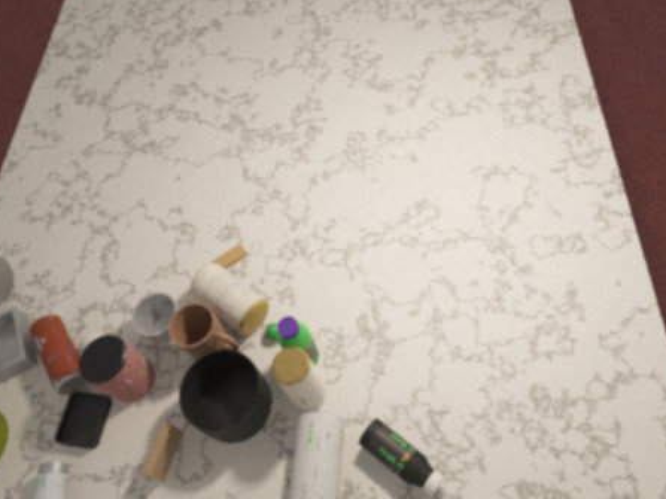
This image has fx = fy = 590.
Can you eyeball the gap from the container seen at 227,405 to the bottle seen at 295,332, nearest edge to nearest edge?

0.044 m

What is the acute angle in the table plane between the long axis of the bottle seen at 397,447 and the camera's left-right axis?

40 degrees

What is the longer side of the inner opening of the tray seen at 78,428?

0.072 m

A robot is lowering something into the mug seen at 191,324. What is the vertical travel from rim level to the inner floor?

0.088 m

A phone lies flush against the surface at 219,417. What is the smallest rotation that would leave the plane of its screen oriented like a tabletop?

0 degrees

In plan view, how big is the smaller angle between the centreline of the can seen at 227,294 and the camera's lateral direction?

39 degrees

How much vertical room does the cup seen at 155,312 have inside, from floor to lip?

0.055 m

